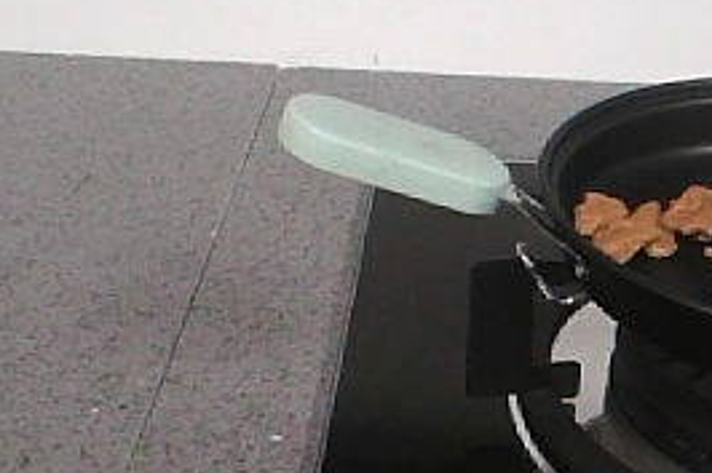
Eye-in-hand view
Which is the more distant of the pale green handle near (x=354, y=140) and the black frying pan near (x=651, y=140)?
the black frying pan
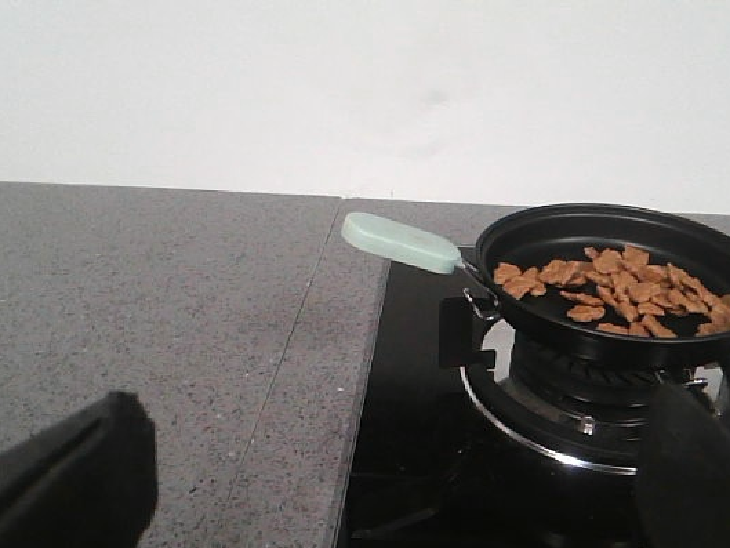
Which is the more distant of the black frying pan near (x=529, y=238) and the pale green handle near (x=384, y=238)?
the black frying pan
